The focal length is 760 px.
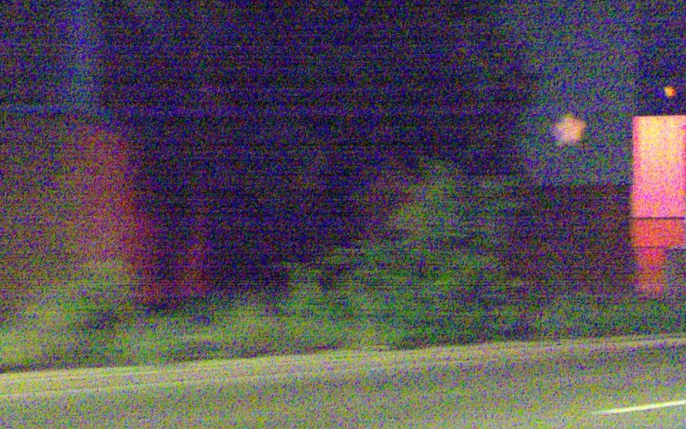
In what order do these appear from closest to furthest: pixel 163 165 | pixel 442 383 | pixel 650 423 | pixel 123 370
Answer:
pixel 650 423
pixel 123 370
pixel 442 383
pixel 163 165

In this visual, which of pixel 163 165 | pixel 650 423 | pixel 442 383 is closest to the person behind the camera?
pixel 650 423

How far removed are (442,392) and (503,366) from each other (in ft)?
7.28

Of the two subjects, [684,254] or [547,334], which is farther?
[684,254]

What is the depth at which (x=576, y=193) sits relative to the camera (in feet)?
97.6

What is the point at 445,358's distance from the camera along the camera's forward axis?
10738mm

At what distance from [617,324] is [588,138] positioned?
632 inches

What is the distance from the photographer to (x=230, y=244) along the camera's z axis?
29.4 m

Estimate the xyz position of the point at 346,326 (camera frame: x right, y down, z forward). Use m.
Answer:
(0.03, 1.67, 11.64)

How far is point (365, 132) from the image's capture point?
21.3 metres

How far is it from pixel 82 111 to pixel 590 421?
11322mm

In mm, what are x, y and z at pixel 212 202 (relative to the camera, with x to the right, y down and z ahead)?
(-5151, -474, 29487)

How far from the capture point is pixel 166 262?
73.2 feet

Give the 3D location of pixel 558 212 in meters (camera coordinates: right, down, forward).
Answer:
(7.99, -0.05, 29.68)

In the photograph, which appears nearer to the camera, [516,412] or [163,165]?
[516,412]

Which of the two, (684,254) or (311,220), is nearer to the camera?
(311,220)

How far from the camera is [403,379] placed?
29.5 feet

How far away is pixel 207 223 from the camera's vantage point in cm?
2944

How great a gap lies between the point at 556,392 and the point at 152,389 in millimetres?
4389

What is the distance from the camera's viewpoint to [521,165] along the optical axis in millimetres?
24180

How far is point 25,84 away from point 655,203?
3830 cm

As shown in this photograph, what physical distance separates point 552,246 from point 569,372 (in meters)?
20.2

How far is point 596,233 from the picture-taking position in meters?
29.7
